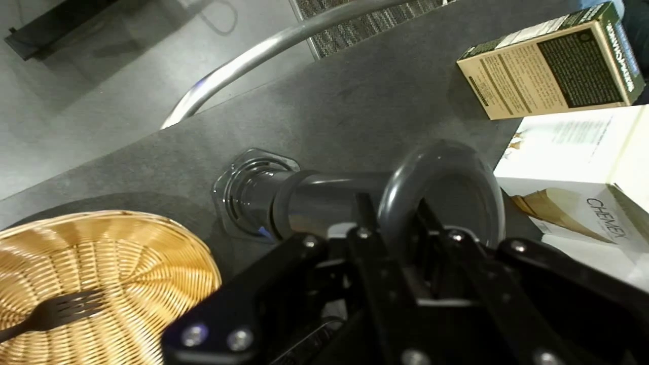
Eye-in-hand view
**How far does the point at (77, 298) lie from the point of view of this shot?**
~32.2 cm

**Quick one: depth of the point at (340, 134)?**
~43.4 cm

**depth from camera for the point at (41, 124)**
~96.2 cm

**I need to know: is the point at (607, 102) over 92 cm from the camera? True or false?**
False

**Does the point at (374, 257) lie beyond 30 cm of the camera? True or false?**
False

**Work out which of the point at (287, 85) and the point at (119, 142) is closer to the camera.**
The point at (287, 85)

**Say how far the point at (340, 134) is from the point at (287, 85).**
~8.3 cm

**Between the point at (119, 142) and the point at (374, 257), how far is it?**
~111.1 cm

